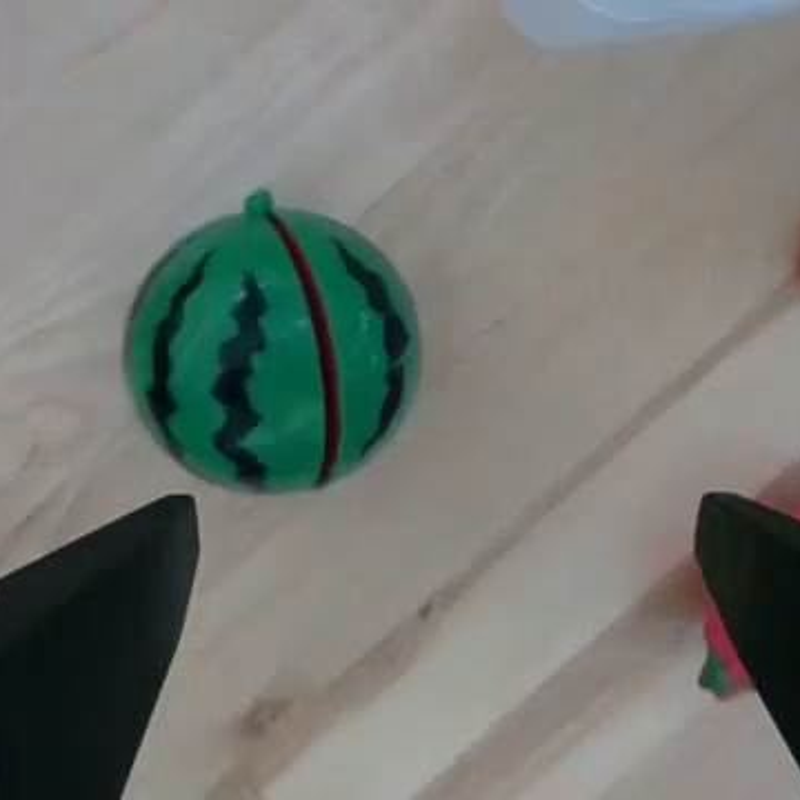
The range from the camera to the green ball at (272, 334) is 130 millimeters.
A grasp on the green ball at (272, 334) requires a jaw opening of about 57 millimeters.
